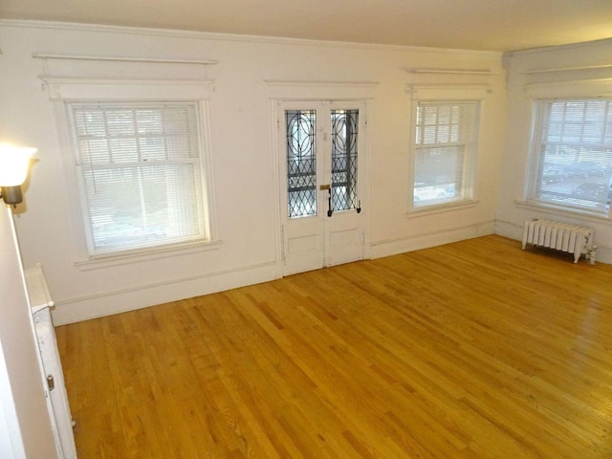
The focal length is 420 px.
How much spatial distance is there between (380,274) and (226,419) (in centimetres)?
294

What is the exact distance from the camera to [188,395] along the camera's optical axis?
3006 mm

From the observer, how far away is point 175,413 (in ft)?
9.27

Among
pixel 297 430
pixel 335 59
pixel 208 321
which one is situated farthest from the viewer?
pixel 335 59

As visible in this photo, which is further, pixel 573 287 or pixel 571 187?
pixel 571 187

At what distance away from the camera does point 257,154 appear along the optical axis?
4680mm

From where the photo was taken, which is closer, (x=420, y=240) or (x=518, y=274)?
(x=518, y=274)

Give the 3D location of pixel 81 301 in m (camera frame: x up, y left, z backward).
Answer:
(-0.71, 2.22, -4.12)

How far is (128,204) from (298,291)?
203 cm

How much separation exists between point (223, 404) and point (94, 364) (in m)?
1.25

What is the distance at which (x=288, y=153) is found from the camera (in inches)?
193

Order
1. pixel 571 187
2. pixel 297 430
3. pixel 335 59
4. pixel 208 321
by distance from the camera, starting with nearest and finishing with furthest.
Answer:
pixel 297 430, pixel 208 321, pixel 335 59, pixel 571 187

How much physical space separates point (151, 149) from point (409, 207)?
3523 mm

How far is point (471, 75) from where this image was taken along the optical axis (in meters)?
5.88

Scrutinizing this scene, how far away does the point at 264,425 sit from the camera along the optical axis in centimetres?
271

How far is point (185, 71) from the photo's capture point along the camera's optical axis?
4125 mm

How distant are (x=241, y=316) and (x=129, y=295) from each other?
3.99ft

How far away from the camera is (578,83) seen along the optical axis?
5359 mm

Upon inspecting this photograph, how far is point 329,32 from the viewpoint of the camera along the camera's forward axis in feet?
14.0

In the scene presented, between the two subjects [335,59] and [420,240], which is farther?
[420,240]

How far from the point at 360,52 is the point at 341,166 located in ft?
4.54

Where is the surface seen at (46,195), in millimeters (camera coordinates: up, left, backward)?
(310, 2371, -3803)

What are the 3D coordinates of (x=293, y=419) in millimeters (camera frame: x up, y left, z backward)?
(-1258, 86, -2760)
